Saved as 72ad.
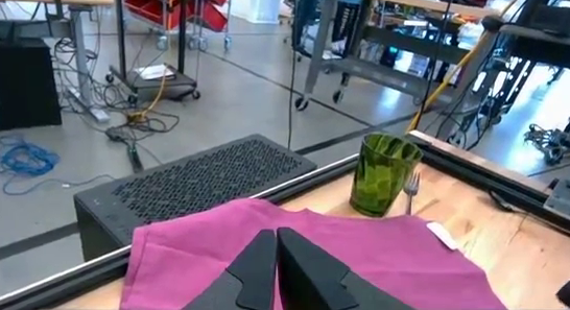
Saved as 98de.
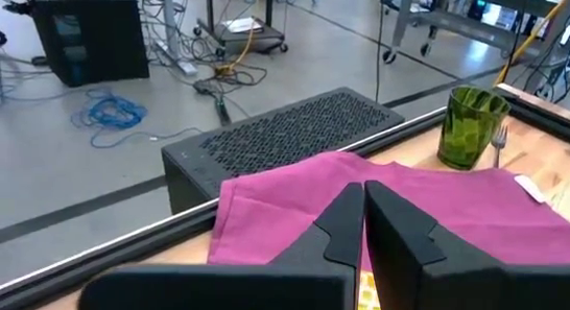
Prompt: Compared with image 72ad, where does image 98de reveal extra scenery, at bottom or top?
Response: bottom

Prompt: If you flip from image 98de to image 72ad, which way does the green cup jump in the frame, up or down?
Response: down

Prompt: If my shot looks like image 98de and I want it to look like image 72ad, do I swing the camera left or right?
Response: right

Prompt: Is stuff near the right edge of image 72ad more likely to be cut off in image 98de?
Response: yes

